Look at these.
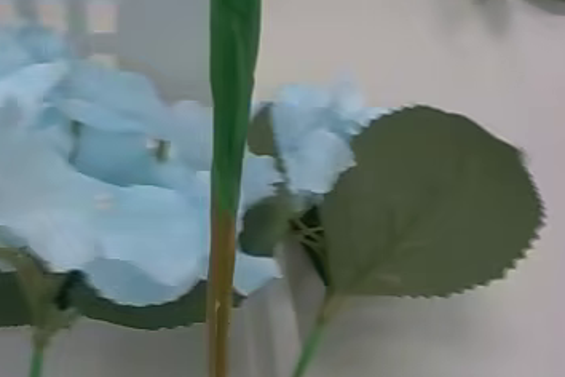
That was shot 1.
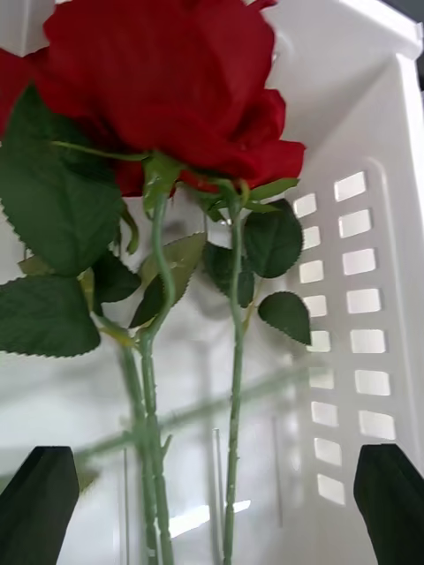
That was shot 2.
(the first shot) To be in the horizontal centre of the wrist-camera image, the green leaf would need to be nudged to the left.
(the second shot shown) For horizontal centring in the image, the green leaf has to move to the left.
